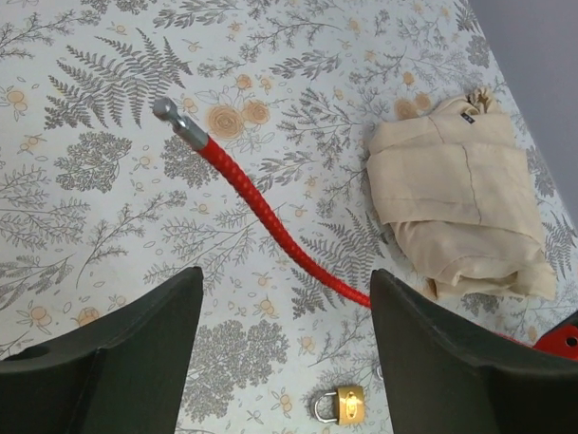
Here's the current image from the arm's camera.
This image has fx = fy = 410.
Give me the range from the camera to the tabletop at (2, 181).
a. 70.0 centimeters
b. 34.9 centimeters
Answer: b
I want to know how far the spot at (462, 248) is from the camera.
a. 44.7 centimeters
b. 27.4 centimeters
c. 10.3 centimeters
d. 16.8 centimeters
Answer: a
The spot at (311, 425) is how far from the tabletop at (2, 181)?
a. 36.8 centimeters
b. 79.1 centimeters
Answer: a
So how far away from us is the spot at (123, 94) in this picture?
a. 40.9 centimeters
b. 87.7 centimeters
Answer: a
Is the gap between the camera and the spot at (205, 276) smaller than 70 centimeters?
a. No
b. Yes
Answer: b
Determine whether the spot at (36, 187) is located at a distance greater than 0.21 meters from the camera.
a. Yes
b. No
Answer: a
